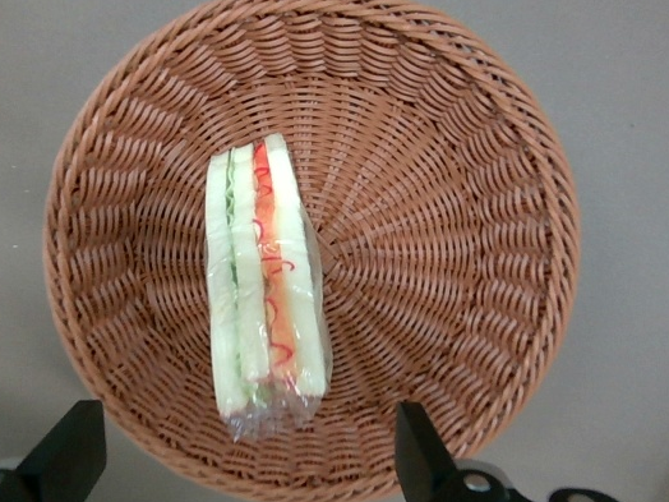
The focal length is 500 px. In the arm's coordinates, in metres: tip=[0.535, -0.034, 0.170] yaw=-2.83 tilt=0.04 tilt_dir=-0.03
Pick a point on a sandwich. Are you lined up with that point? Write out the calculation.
Sandwich: pixel (264, 284)
Going straight down, the gripper lands at: (264, 359)
Offset right in the picture ≈ -0.002 m
Offset up in the picture ≈ 0.028 m
Picture right, in the arm's axes = (cos(yaw), sin(yaw)) = (cos(-2.83), sin(-2.83)) = (-0.952, -0.307)
Picture up, in the arm's axes = (-sin(yaw), cos(yaw)) = (0.307, -0.952)
Move = offset right × picture right + offset up × picture up = -0.002 × (-0.952, -0.307) + 0.028 × (0.307, -0.952) = (0.010, -0.026) m
Target = tip + move = (0.535, -0.034) + (0.010, -0.026) = (0.545, -0.060) m
Length of the move = √(0.010² + (-0.026)²) = 0.028 m
Lined up (within 0.02 m)? 0.028 ≥ 0.02, so no
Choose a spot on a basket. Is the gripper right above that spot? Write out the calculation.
Basket: pixel (453, 193)
Going straight down, the gripper lands at: (264, 359)
Offset right in the picture ≈ 0.108 m
Offset up in the picture ≈ 0.064 m
Picture right, in the arm's axes = (cos(yaw), sin(yaw)) = (cos(-2.83), sin(-2.83)) = (-0.952, -0.307)
Picture up, in the arm's axes = (-sin(yaw), cos(yaw)) = (0.307, -0.952)
Move = offset right × picture right + offset up × picture up = 0.108 × (-0.952, -0.307) + 0.064 × (0.307, -0.952) = (-0.083, -0.094) m
Target = tip + move = (0.535, -0.034) + (-0.083, -0.094) = (0.452, -0.128) m
Length of the move = √((-0.083)² + (-0.094)²) = 0.125 m
Lined up (within 0.02 m)? 0.125 ≥ 0.02, so no
